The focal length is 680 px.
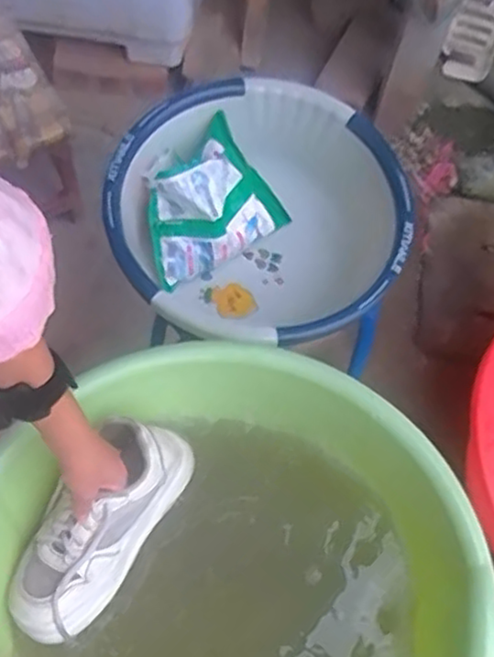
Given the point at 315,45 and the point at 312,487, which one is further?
the point at 315,45

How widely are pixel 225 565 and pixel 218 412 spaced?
0.545 ft

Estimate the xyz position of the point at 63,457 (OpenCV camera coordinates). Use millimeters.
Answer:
(-151, 107, 545)

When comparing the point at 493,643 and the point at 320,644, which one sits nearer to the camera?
the point at 493,643

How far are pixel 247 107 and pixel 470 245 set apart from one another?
2.660 feet

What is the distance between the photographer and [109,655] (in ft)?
2.026

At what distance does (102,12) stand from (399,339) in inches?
34.74

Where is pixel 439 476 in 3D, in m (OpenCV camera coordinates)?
(0.176, 0.138, 0.622)

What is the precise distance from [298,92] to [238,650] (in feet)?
2.202

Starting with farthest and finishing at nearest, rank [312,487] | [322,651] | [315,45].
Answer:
[315,45], [312,487], [322,651]

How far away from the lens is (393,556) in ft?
2.205

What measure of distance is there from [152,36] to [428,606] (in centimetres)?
127.5

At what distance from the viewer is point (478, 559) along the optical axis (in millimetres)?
590

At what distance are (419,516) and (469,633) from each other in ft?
0.384

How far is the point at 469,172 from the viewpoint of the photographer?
1676 mm

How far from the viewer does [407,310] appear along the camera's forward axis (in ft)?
4.948

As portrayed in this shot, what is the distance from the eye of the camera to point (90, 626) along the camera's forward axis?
0.629 meters

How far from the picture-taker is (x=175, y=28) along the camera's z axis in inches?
58.86

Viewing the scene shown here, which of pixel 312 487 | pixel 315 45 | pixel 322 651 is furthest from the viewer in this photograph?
pixel 315 45

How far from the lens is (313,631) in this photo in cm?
64.1

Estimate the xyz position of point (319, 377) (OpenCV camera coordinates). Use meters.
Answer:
(0.069, 0.052, 0.673)

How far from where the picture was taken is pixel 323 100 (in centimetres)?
92.5
